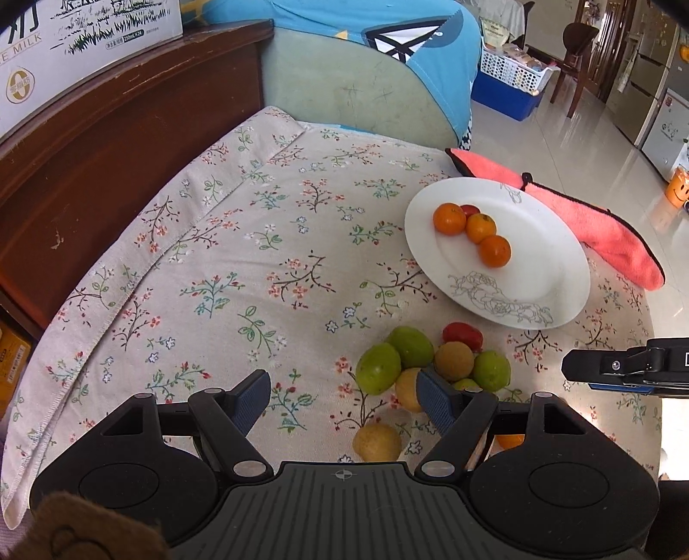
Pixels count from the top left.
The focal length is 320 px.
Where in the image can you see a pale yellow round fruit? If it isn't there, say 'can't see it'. column 377, row 441
